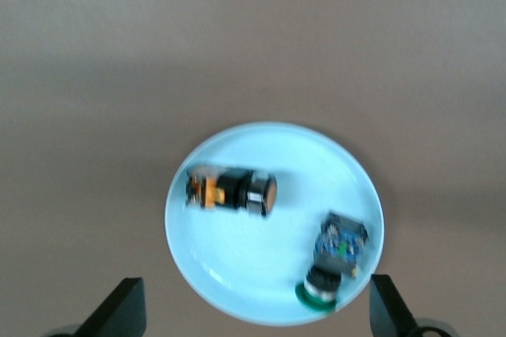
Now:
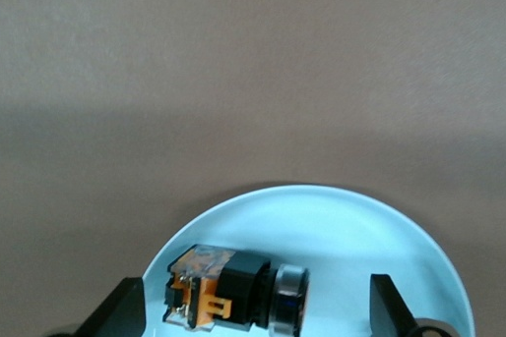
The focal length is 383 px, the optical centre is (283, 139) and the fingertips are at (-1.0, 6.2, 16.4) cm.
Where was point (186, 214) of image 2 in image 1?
[198, 142]
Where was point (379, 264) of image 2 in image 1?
[325, 177]
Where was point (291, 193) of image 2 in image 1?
[267, 127]
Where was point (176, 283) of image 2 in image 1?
[192, 184]
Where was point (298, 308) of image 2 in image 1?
[263, 198]
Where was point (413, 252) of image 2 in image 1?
[346, 170]
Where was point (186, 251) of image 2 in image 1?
[199, 165]
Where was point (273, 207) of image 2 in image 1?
[254, 137]
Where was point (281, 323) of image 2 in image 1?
[253, 207]
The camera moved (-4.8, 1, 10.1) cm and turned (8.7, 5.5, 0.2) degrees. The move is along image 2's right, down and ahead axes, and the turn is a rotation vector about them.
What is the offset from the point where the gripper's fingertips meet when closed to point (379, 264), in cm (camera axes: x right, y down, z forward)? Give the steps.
Same point in image 1: (325, 177)
Lens distortion: small
Without the rotation = (325, 177) rotated by (-8.7, -5.5, -0.2) degrees = (289, 237)
Shift in x = 289 − 379 = -90 px
Pixels from centre = 289 − 283 = 6 px
Depth = (focal length × move right − pixels from centre × move ahead) ÷ shift = (383 × (-4.8) − 6 × 10.1) ÷ (-90) = (-1838.4 − 60.6) ÷ (-90) = -1899 ÷ (-90) = 21.1 cm
Right of the camera = (x − centre x) × depth ÷ focal length = (379 − 283) × 21.1 ÷ 383 = 5.3 cm
Down from the camera = (y − centre y) × depth ÷ focal length = (264 − 139) × 21.1 ÷ 383 = 6.9 cm
Offset = (right, down, depth) − fingertips = (5.3, 6.9, 21.1) − (-1.0, 6.2, 16.4) = (6.3, 0.7, 4.7) cm
Would closing now pinch that exact spot? no
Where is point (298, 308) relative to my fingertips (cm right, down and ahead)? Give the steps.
Same point in image 1: (263, 198)
Lens distortion: small
Without the rotation = (263, 198) rotated by (-8.7, -5.5, -0.2) degrees = (225, 261)
Shift in x = 225 − 298 = -73 px
Pixels from centre = 225 − 283 = -58 px
Depth = (focal length × move right − pixels from centre × move ahead) ÷ shift = (383 × (-4.8) − (-58) × 10.1) ÷ (-73) = (-1838.4 − (-585.8)) ÷ (-73) = -1252.6 ÷ (-73) = 17.2 cm
Right of the camera = (x − centre x) × depth ÷ focal length = (298 − 283) × 17.2 ÷ 383 = 0.7 cm
Down from the camera = (y − centre y) × depth ÷ focal length = (308 − 139) × 17.2 ÷ 383 = 7.6 cm
Offset = (right, down, depth) − fingertips = (0.7, 7.6, 17.2) − (-1.0, 6.2, 16.4) = (1.7, 1.4, 0.8) cm
Would closing now pinch that exact spot? maybe
